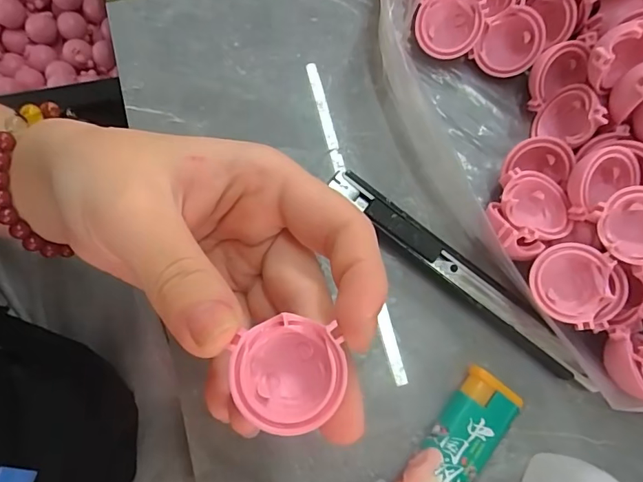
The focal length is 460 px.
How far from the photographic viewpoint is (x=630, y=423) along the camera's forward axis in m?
0.189

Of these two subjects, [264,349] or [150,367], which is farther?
[150,367]

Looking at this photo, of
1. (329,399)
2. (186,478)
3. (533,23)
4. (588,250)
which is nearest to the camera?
(329,399)

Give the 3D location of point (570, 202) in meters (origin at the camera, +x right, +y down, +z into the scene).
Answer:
(0.098, -0.015, 0.183)

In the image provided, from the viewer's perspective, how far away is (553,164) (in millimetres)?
199

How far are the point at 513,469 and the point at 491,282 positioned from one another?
7.3cm

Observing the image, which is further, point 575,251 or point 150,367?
point 150,367

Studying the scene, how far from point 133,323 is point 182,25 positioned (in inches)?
8.59

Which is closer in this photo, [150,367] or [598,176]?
[598,176]

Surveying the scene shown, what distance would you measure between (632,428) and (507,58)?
17.0 cm

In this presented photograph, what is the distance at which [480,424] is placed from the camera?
0.576 feet

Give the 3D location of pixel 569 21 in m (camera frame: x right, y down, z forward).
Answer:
(0.111, -0.099, 0.208)

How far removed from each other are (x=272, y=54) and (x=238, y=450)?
0.175m

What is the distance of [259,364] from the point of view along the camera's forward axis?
0.124 metres

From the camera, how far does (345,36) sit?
0.223 meters

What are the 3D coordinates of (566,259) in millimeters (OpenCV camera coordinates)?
(96, 7, 182)

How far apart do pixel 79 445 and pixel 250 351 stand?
0.233m

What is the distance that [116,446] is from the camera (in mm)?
300

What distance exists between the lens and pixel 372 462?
181 millimetres

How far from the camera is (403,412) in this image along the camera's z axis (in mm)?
187

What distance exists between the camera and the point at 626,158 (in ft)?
0.599

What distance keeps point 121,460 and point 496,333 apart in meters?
0.256

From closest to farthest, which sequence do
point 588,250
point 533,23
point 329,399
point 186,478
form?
1. point 329,399
2. point 588,250
3. point 533,23
4. point 186,478
